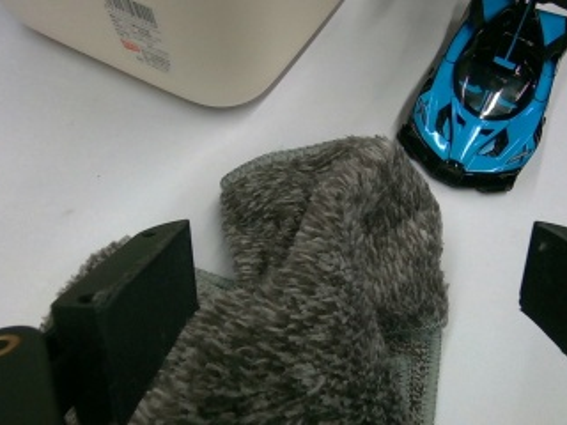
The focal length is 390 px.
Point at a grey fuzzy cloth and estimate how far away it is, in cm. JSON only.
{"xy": [309, 340], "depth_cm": 9.5}
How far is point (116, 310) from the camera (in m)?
0.062
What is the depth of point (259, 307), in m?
0.100
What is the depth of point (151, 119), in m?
0.207
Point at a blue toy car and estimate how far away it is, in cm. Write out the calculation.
Location: (468, 135)
Edges: (443, 57), (544, 109)
Size in pixels = √((544 − 443)² + (109 − 57)²) = 114 px
Real size ≈ 6.2 cm
Distance = focal length × real size / size in pixels = 390 × 6.2 / 114 = 21.2 cm
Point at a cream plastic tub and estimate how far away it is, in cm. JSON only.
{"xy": [209, 48], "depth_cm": 16.4}
